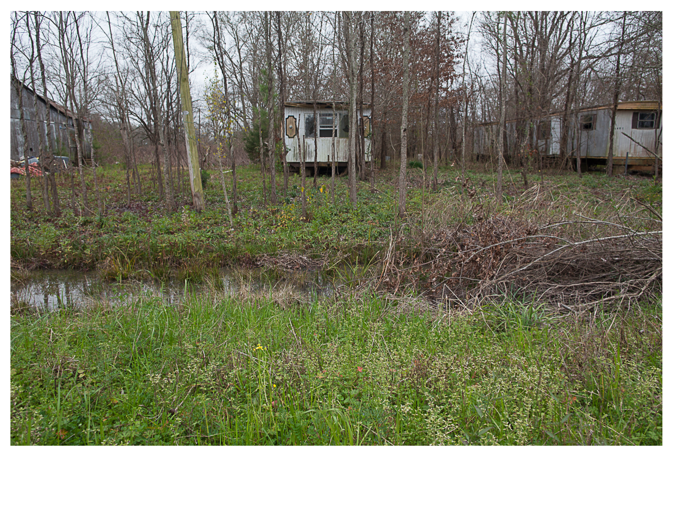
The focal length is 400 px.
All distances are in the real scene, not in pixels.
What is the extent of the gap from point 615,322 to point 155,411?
311cm

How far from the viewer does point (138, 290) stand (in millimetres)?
4852

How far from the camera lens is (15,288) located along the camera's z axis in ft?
17.3

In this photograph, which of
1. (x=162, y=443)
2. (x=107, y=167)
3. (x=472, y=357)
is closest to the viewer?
(x=162, y=443)

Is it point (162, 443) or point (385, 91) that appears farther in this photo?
point (385, 91)

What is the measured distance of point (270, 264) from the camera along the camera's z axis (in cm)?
627

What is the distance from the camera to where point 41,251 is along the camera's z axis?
6352 mm

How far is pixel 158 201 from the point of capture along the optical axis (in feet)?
33.1

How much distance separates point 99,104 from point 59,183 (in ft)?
8.87

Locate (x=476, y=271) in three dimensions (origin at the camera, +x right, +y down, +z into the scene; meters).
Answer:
(1.46, 0.12, 4.17)

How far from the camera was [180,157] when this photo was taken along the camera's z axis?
10.4 meters

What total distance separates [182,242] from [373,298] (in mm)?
3972

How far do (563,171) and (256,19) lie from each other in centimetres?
1201

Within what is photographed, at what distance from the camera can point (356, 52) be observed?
33.8 feet

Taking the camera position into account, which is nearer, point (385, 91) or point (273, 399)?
point (273, 399)

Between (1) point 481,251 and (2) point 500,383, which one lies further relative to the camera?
(1) point 481,251

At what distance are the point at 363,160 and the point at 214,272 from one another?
24.2 ft

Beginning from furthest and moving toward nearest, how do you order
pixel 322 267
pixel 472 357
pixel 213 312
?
1. pixel 322 267
2. pixel 213 312
3. pixel 472 357

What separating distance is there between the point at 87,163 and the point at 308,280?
1478cm

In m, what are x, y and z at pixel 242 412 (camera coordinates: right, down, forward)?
(-0.50, 0.81, 2.10)

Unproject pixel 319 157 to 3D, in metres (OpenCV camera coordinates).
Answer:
(-0.62, -3.77, 14.57)

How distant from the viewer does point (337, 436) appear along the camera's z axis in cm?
188

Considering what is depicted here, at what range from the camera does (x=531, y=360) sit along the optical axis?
2449 mm
